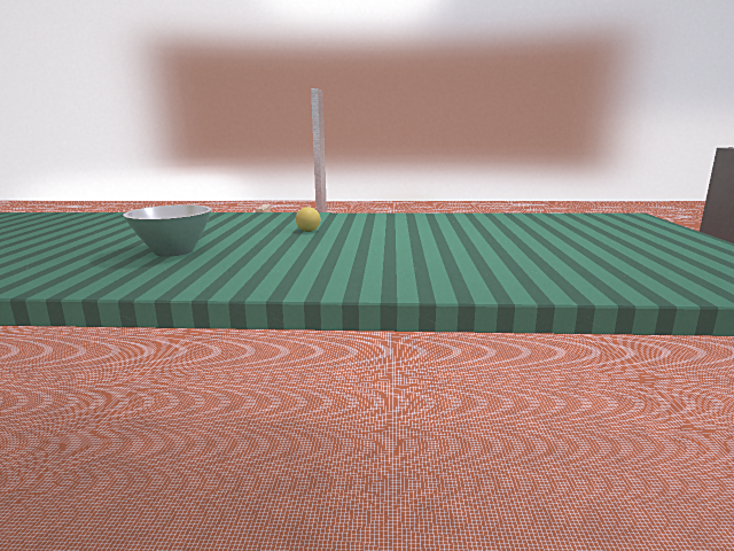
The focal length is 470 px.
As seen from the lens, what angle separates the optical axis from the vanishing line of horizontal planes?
18°.

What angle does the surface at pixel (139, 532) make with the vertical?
90°.

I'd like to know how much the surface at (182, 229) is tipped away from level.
63°.

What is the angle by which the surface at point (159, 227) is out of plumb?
25°.

